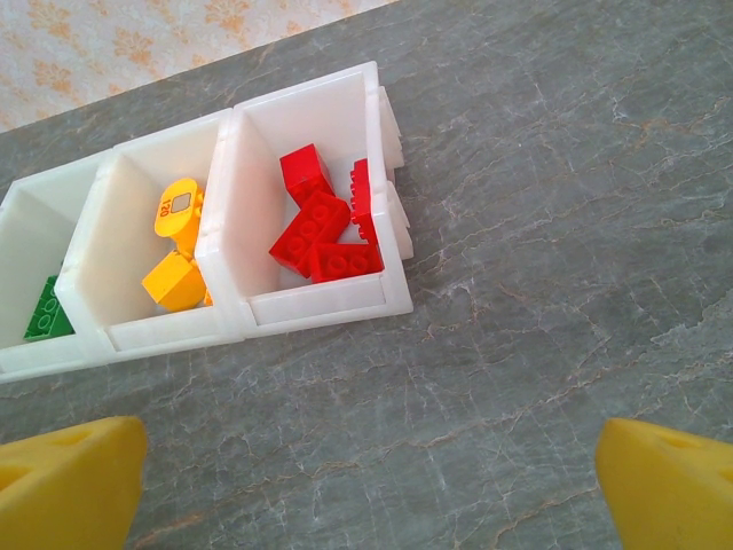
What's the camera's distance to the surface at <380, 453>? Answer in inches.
Roughly 10.6 inches.

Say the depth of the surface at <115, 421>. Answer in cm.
Roughly 8.5 centimeters.

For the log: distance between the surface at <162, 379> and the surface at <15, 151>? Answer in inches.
Roughly 20.2 inches.

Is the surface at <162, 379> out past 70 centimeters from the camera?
No.

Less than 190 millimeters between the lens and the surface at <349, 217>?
No.

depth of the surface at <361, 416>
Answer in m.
Roughly 0.285 meters.

